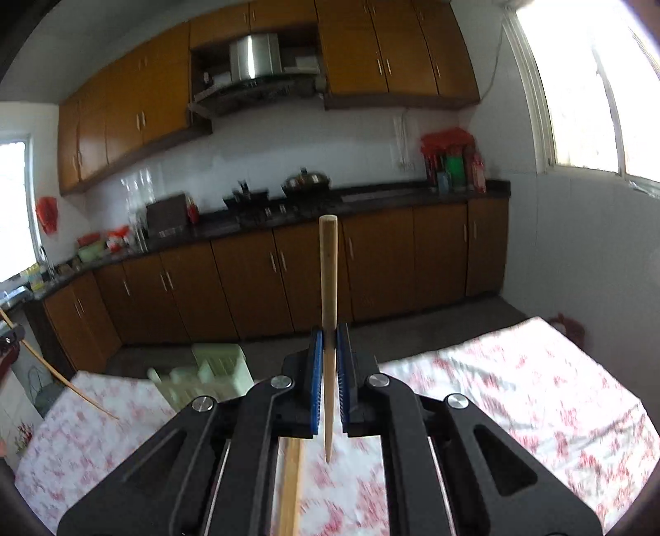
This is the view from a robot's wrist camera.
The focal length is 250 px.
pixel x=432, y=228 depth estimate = 1.41 meters
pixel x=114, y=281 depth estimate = 1.36 meters
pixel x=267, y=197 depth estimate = 1.55 meters
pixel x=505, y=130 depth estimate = 1.22 meters
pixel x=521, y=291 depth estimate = 1.38 meters
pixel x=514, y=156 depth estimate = 1.21 meters
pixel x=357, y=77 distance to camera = 1.26 meters
